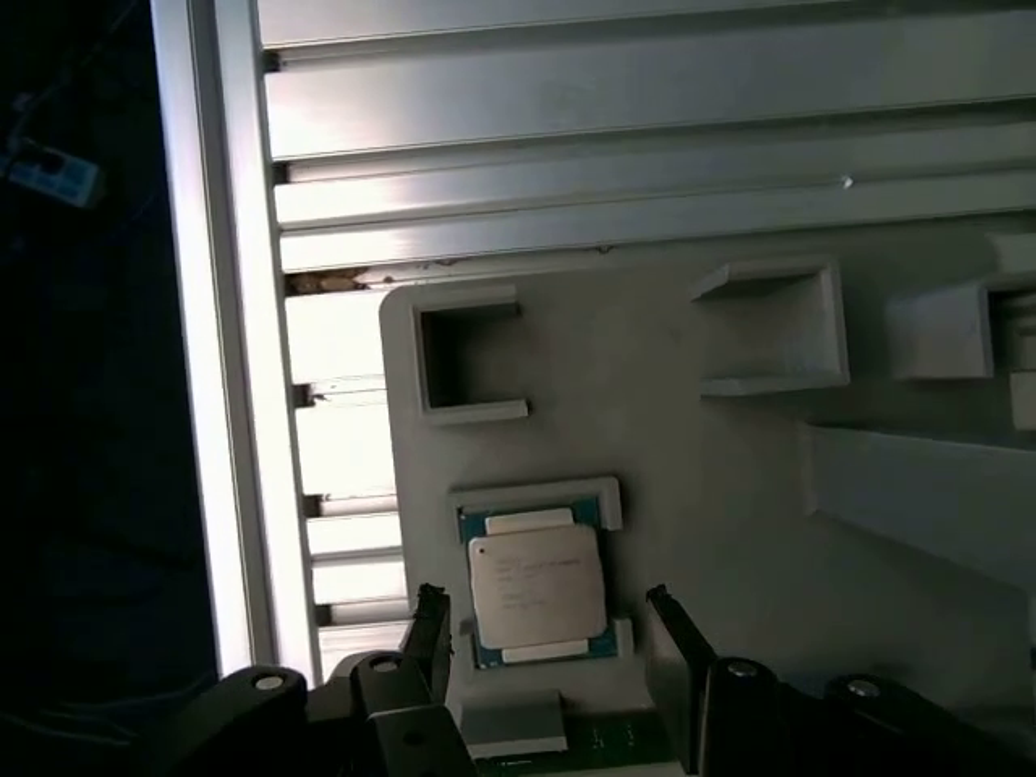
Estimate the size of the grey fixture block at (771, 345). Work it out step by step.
Physical size ≈ 3.8 cm
Edges: (763, 260), (776, 393)
Size in the image = sqrt((776 - 763)^2 + (393 - 260)^2) = 134 px
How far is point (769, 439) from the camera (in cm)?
22.3
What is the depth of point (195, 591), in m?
1.074
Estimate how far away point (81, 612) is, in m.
1.079
